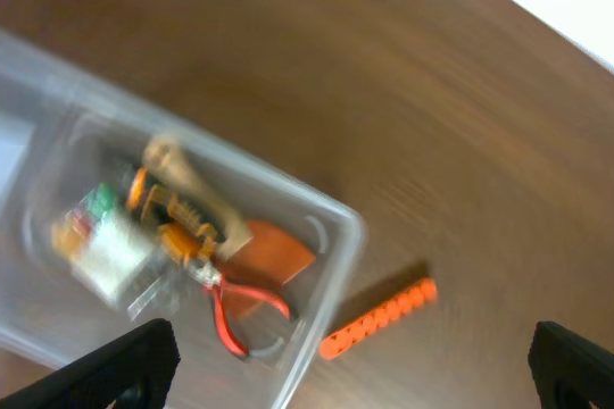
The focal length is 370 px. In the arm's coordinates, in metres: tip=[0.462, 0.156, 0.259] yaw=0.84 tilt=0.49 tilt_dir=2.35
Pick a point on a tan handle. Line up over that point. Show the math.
Tan handle: pixel (164, 158)
Spot straight below the gripper: (342, 256)
Error right in the picture ≈ -0.170 m
Error up in the picture ≈ 0.094 m
Picture right, in the arm's axes = (cos(yaw), sin(yaw)) = (cos(0.84), sin(0.84)) = (0.667, 0.745)
Picture up, in the arm's axes = (-sin(yaw), cos(yaw)) = (-0.745, 0.667)
Move = error right · picture right + error up · picture up = -0.170 · (0.667, 0.745) + 0.094 · (-0.745, 0.667) = (-0.183, -0.064) m
Target = tip + move = (0.462, 0.156) + (-0.183, -0.064) = (0.279, 0.092) m
Length of the move = √((-0.183)² + (-0.064)²) = 0.194 m
Already lined up (within 0.02 m)? 0.194 ≥ 0.02, so no
